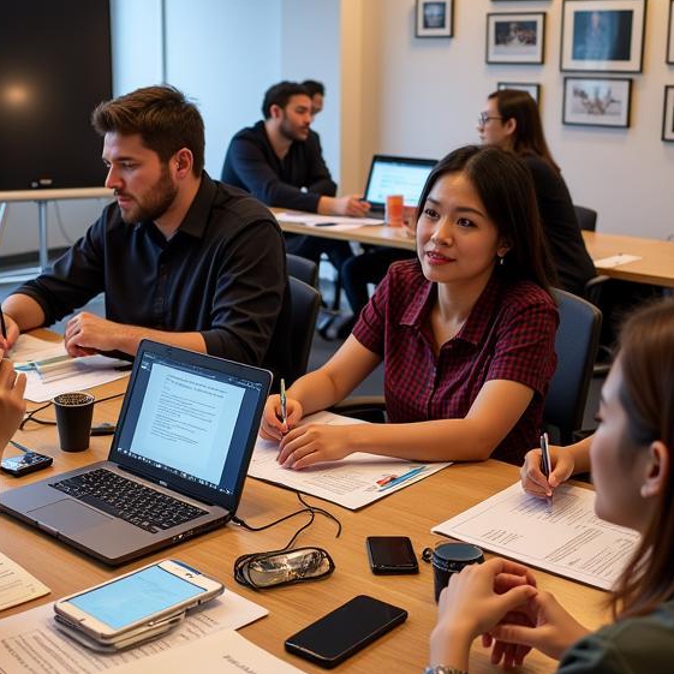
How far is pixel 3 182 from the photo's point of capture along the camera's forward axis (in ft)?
19.0

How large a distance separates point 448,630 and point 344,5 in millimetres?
5813

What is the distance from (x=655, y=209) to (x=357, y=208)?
165cm

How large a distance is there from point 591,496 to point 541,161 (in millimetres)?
2615

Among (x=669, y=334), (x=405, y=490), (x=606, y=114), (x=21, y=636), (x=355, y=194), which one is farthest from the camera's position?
(x=355, y=194)

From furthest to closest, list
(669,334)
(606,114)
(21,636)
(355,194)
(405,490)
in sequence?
(355,194) > (606,114) > (405,490) > (21,636) > (669,334)

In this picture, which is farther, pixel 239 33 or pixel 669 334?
pixel 239 33

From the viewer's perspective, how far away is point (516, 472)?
1963 millimetres

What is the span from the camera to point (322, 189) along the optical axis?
5.87 meters

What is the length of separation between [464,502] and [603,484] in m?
0.80

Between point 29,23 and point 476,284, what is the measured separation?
14.2 feet

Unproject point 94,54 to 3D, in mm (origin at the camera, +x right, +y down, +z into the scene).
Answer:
(-1346, -1566, 5985)

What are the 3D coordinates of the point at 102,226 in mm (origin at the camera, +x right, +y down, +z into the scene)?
(-624, -294, 2871)

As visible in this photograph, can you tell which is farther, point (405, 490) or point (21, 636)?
point (405, 490)

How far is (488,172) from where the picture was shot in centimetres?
216

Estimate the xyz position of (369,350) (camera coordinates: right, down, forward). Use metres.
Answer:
(0.07, 0.03, 2.36)

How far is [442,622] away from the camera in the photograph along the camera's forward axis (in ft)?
3.98

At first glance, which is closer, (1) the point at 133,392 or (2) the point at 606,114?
(1) the point at 133,392

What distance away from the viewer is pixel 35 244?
298 inches

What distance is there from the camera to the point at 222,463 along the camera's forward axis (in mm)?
1723

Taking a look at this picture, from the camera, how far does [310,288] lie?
2796 millimetres

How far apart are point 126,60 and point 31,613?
7.02 metres

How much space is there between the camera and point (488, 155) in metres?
2.20
